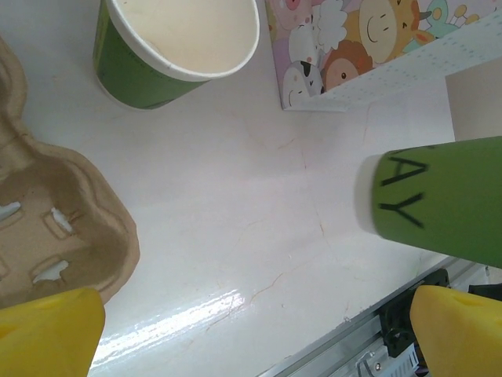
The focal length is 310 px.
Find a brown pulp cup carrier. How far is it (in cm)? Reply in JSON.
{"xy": [68, 237], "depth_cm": 21.0}
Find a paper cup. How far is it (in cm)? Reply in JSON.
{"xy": [136, 58], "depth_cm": 16.0}
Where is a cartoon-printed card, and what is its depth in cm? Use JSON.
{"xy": [328, 42], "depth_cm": 28.2}
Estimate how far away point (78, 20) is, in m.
0.229
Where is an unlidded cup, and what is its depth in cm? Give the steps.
Position in the image: (431, 198)
Edge pixels: (428, 146), (428, 249)
Span in pixels = 249 - 146 = 103 px
Real span ≈ 6.5 cm
Distance from the camera = focal length · real span / span in pixels = 310 · 6.5 / 103 = 19.6 cm
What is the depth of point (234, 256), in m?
0.291
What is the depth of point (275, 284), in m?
0.316
